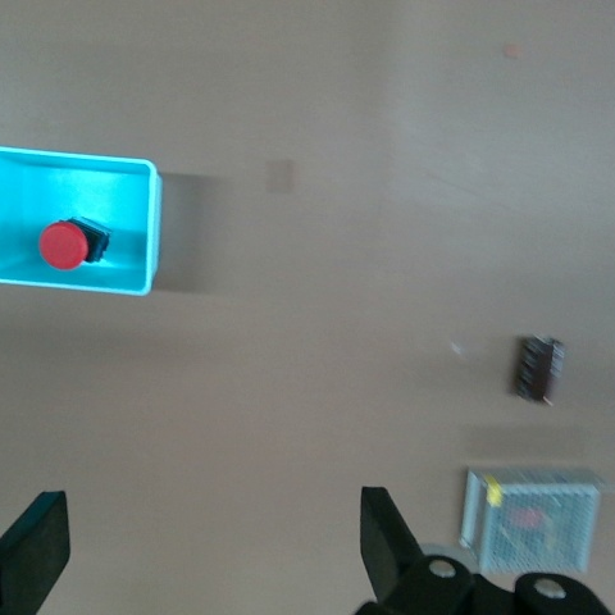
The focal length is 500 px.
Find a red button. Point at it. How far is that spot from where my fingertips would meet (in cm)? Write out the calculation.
Where the fingertips would meet: pixel (217, 500), depth: about 16.4 cm
Red button: pixel (63, 244), depth: about 39.5 cm
Forward = object depth - fingertip depth = 39.5 - 16.4 = 23.1 cm
Right of the fingertips: about -13.7 cm
Down from the fingertips: about -11.7 cm
Distance = sqrt(forward^2 + right^2 + down^2) = sqrt(23.1^2 + (-13.7)^2 + (-11.7)^2) = 29.3 cm
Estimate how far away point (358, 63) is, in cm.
43.8
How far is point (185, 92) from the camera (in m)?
0.443
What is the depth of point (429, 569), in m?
0.105
